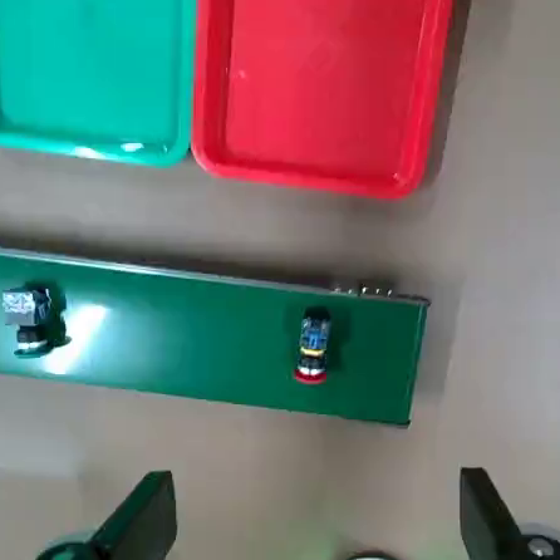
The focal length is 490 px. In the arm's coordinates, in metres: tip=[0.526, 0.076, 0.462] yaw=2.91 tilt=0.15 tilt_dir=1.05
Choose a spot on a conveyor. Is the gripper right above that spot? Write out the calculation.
Conveyor: at (182, 337)
Going straight down, the gripper lands at: (358, 250)
Gap right in the image ≈ -0.202 m
Gap up in the image ≈ -0.091 m
Image right, in the arm's axes = (cos(yaw), sin(yaw)) = (cos(2.91), sin(2.91)) = (-0.973, 0.230)
Image up, in the arm's axes = (-sin(yaw), cos(yaw)) = (-0.230, -0.973)
Move = gap right × image right + gap up × image up = -0.202 × (-0.973, 0.230) + (-0.091) × (-0.230, -0.973) = (0.217, 0.042) m
New position = tip + move = (0.526, 0.076) + (0.217, 0.042) = (0.743, 0.118) m
Length of the move = √(0.217² + 0.042²) = 0.221 m
Lined up (within 0.02 m)? 0.221 ≥ 0.02, so no
